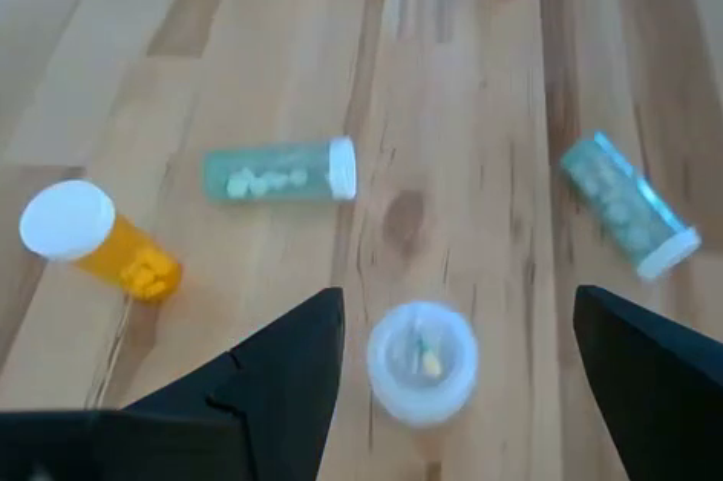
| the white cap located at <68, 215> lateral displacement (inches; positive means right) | -5 |
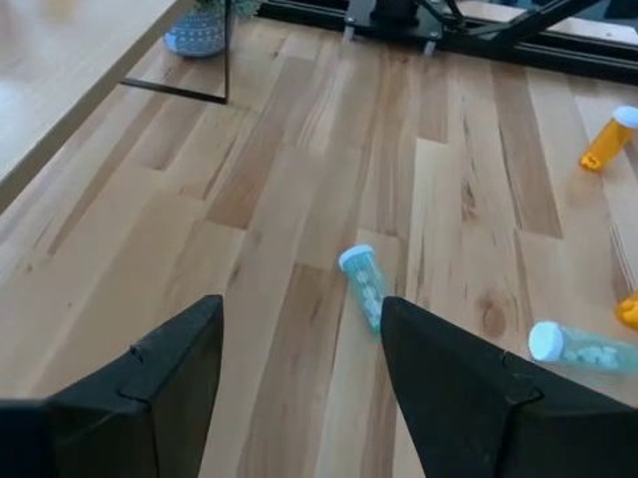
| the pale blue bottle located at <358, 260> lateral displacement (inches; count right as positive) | +2 |
